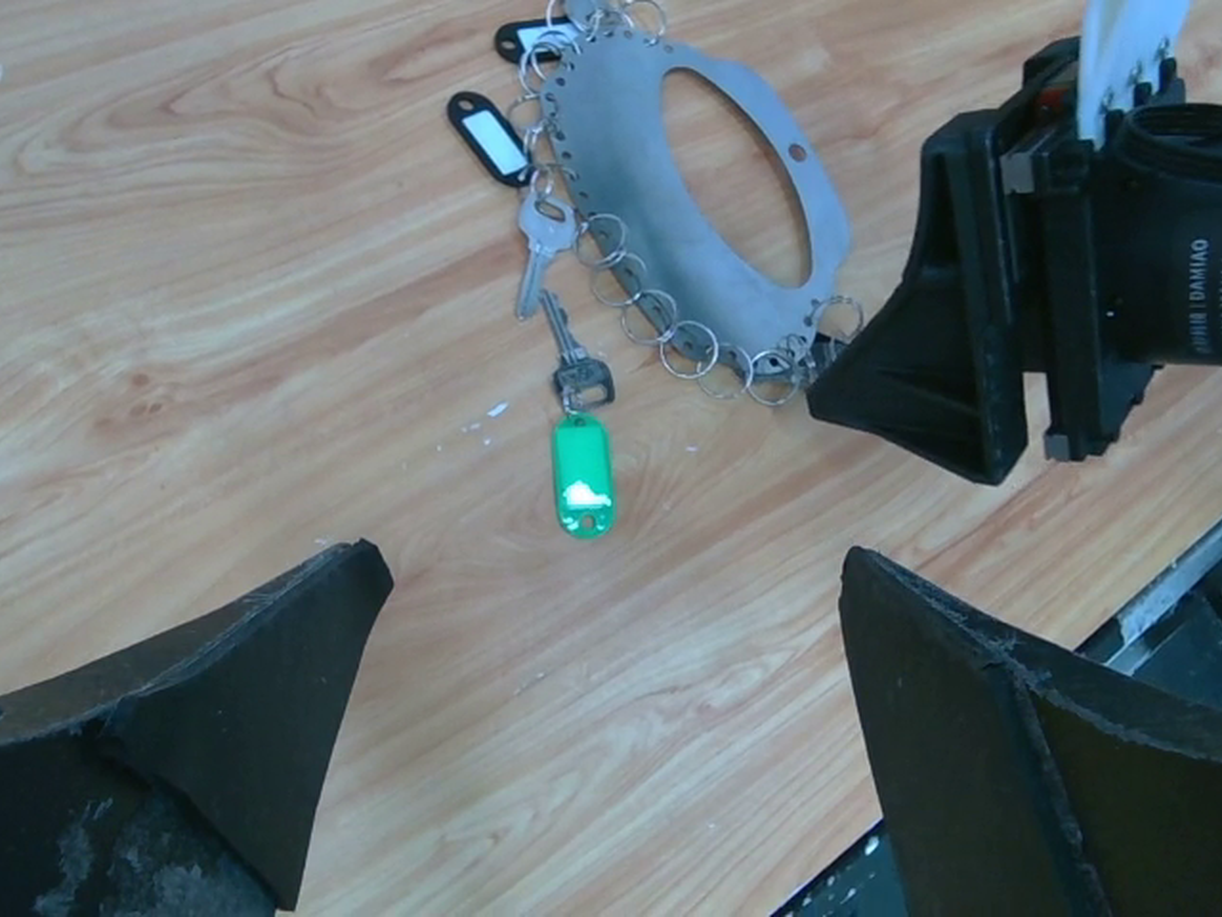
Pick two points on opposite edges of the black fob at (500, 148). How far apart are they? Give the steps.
Physical span ≈ 4.8 cm
Endpoints: (458, 94), (526, 182)
Span in pixels = √((526 − 458)² + (182 − 94)²) = 111 px
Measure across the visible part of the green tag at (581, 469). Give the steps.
Physical span ≈ 5.0 cm
Endpoints: (576, 411), (589, 538)
Span in pixels = √((589 − 576)² + (538 − 411)²) = 128 px
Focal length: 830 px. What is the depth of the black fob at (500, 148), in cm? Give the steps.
Distance = focal length × physical span ÷ span in pixels = 830 × 4.8 ÷ 111 = 35.9 cm
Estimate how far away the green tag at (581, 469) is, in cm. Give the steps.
Distance = focal length × physical span ÷ span in pixels = 830 × 5.0 ÷ 128 = 32.4 cm
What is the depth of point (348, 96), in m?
0.33
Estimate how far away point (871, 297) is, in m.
0.37
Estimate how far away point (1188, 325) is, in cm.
19.3
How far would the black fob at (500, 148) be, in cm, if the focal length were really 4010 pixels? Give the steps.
Distance = focal length × physical span ÷ span in pixels = 4010 × 4.8 ÷ 111 = 173.4 cm
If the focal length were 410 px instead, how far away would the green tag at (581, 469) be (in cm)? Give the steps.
Distance = focal length × physical span ÷ span in pixels = 410 × 5.0 ÷ 128 = 16.0 cm
